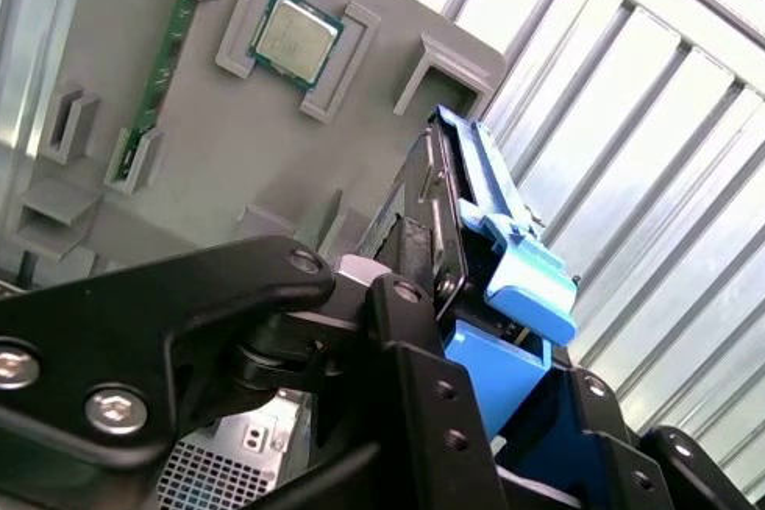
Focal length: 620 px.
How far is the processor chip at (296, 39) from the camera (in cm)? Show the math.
Physical size ≈ 3.5 cm
Edge pixels: (263, 20), (327, 57)
Size in the image = sqrt((327 - 263)^2 + (57 - 20)^2) = 74 px
Distance from the camera = focal length * physical size / size in the image = 620 * 3.5 / 74 = 29.3 cm
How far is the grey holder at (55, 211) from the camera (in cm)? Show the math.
Physical size ≈ 4.3 cm
Edge pixels: (39, 255), (63, 182)
Size in the image = sqrt((63 - 39)^2 + (255 - 182)^2) = 77 px
Distance from the camera = focal length * physical size / size in the image = 620 * 4.3 / 77 = 34.6 cm
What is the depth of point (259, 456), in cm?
40.3
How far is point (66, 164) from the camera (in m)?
0.347
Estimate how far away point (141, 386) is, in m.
0.071
